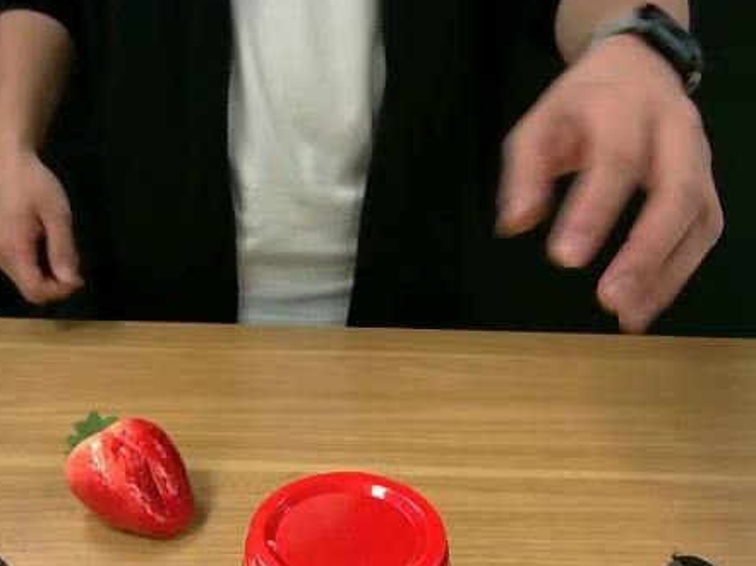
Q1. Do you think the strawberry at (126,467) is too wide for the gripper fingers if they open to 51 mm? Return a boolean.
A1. true

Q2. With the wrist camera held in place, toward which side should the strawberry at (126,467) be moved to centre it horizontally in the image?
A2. right

